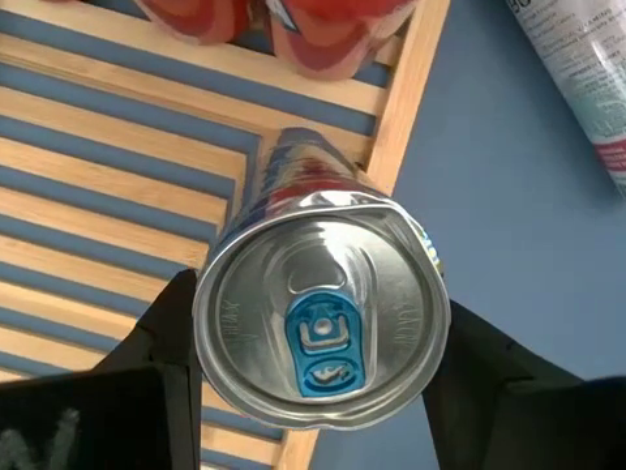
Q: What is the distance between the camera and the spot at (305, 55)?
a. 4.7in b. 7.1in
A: b.
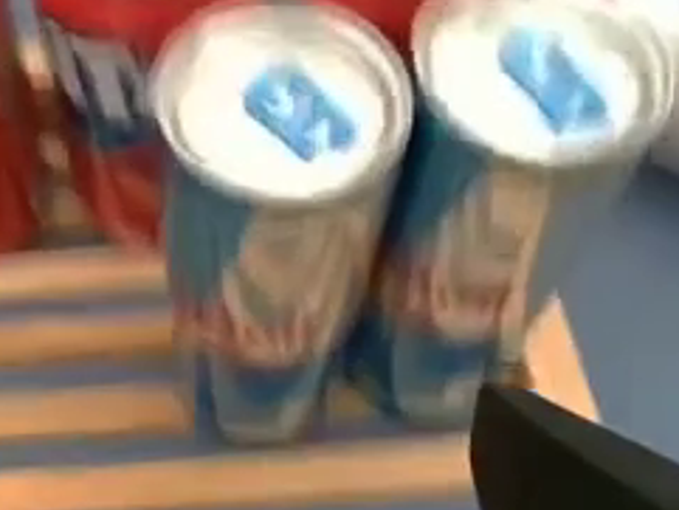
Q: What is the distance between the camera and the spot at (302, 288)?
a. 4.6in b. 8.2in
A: b.
